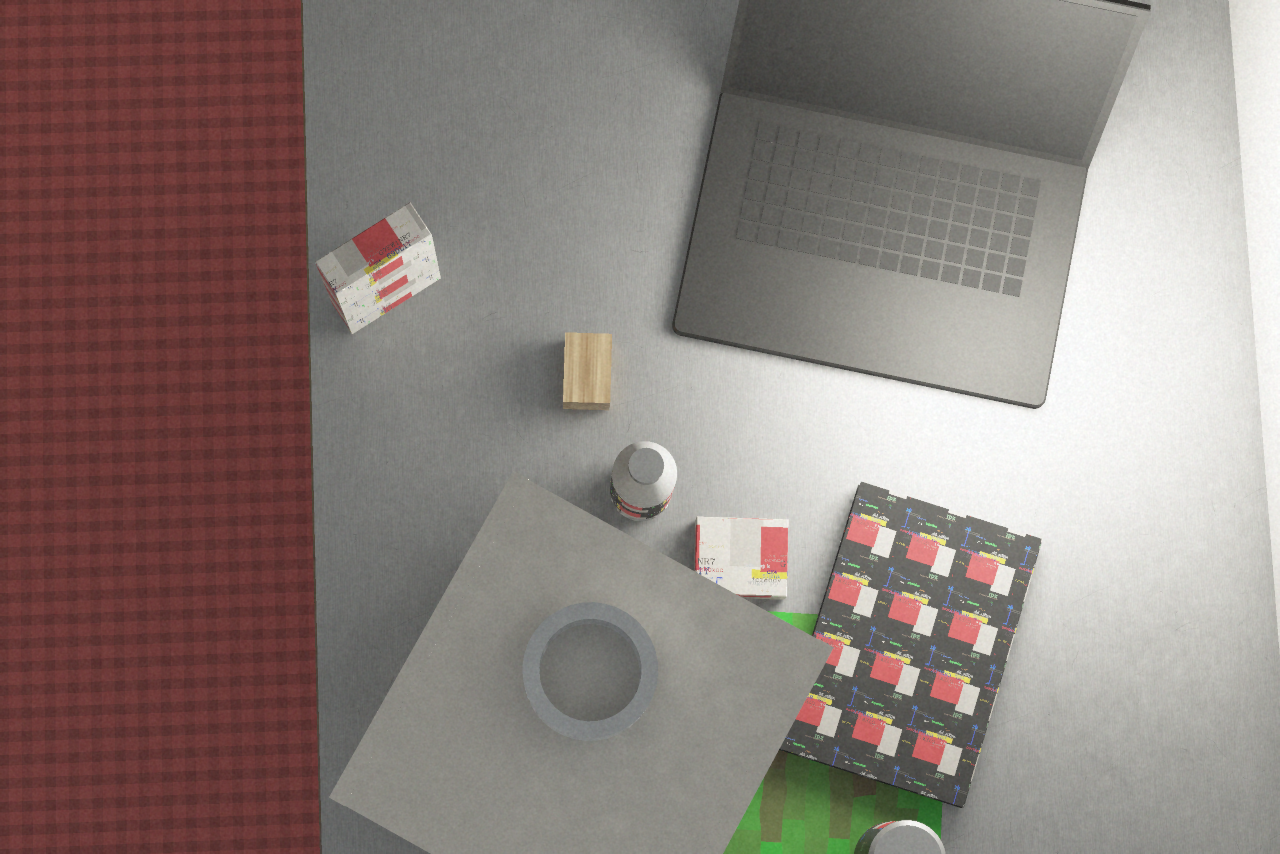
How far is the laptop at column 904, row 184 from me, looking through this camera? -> The z-distance from the camera to the laptop at column 904, row 184 is 2.46 meters.
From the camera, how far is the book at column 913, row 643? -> The z-distance from the camera to the book at column 913, row 643 is 2.39 meters.
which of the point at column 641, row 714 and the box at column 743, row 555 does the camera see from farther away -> Between the point at column 641, row 714 and the box at column 743, row 555, the one lying at greater depth is the box at column 743, row 555.
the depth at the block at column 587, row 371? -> The block at column 587, row 371 appears at a camera distance of 2.40 meters.
